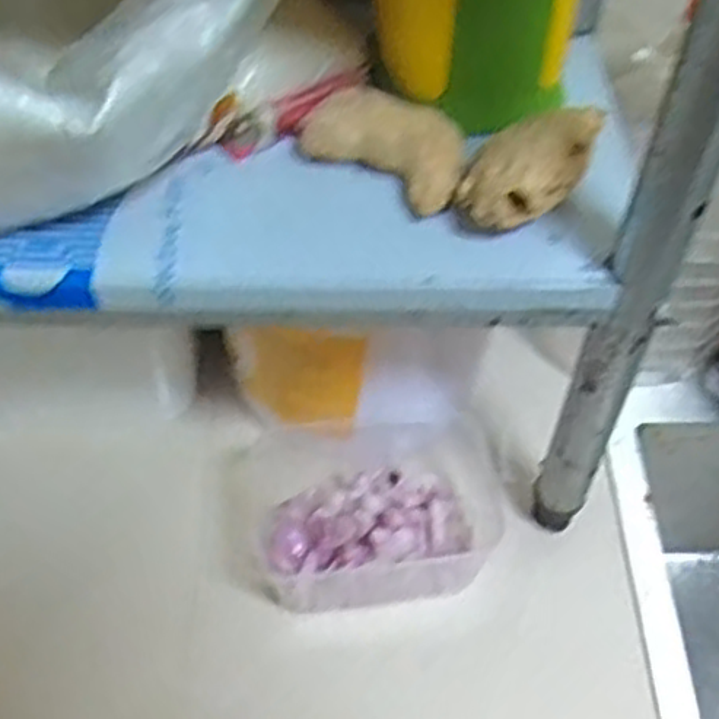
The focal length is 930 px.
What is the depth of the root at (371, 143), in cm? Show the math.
Endpoints: (307, 115), (455, 193)
True size ≈ 7.8 cm
Apparent size = √((455 − 307)² + (193 − 115)²) = 167 px
Depth = focal length × true size ÷ apparent size = 930 × 7.8 ÷ 167 = 43.4 cm
